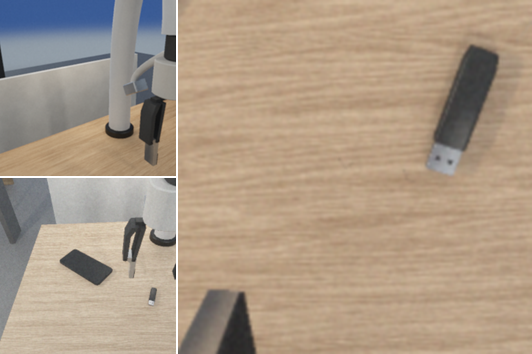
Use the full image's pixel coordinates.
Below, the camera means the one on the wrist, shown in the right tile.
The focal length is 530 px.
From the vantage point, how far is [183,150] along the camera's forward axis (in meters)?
0.225

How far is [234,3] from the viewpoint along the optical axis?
7.81 inches

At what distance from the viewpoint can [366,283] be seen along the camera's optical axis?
0.246 metres

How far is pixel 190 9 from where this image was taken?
0.200 m

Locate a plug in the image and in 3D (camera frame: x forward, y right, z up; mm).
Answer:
(461, 107), at (202, 42, 27)
